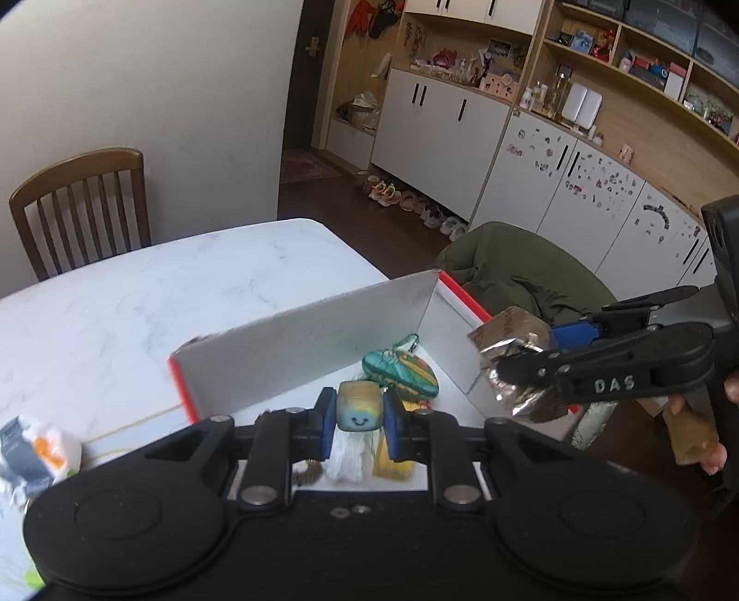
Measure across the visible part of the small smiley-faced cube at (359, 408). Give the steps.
Physical size ≈ 2.4 cm
Opposite edges: (359, 380), (359, 432)
Apparent size = 432 - 380 = 52 px
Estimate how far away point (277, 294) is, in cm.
44.3
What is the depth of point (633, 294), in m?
1.325
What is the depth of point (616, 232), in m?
1.310
